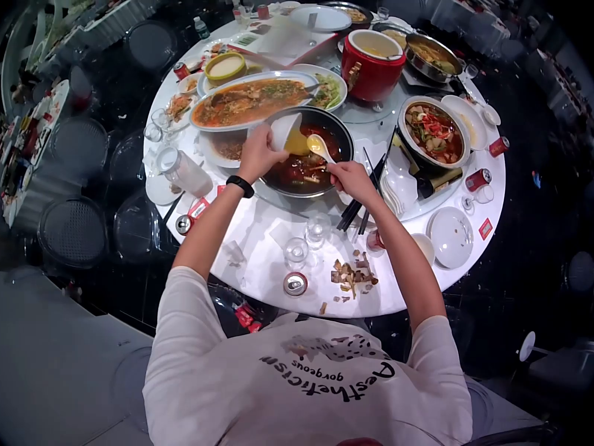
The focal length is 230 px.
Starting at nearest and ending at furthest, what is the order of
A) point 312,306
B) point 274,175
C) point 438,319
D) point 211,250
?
1. point 438,319
2. point 211,250
3. point 274,175
4. point 312,306

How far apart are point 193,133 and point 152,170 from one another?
218 mm

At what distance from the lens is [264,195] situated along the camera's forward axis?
0.73 meters

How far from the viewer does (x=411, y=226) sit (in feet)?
2.32

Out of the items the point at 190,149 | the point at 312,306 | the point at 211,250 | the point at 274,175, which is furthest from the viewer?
the point at 190,149

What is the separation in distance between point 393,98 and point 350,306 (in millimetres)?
821

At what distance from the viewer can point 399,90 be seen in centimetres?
81.9

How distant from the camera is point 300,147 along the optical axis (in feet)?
1.96

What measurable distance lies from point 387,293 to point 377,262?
0.11 m

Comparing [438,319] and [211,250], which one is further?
[211,250]

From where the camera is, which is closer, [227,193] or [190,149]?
[227,193]

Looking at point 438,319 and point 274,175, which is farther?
point 274,175

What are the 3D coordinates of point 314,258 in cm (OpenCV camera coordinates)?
(5.4, 10.8, 69.6)

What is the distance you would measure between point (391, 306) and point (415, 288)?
1.254 ft

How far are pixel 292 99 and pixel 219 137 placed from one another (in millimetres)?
269

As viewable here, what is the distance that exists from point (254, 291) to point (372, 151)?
0.58 m

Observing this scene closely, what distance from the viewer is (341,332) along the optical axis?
0.43 m

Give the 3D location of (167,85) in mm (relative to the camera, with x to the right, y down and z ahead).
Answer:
(-639, -708, 866)

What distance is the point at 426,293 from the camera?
1.070 ft

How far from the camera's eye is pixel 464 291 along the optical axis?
1.38m

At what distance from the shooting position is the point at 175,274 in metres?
0.31

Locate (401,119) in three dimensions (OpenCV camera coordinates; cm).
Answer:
(31.2, -30.5, 57.2)

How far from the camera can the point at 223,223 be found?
0.40m
